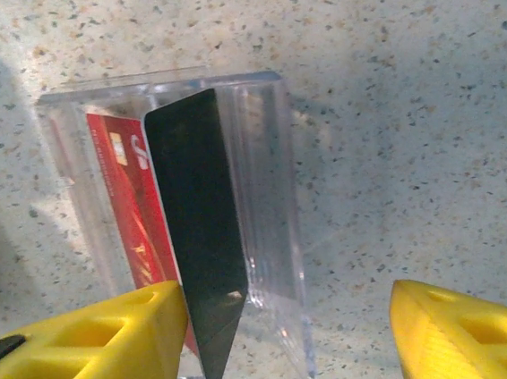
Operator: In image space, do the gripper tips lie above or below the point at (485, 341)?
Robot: Above
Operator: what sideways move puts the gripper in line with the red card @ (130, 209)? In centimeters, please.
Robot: Left: 5.7 cm
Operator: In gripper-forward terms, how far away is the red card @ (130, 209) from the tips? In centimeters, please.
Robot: Approximately 3.8 cm
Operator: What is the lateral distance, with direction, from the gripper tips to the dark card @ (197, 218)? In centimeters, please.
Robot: Left: 2.6 cm
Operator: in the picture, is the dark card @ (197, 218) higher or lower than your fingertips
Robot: Higher
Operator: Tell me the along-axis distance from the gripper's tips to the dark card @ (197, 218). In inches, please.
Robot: Approximately 0.6 in
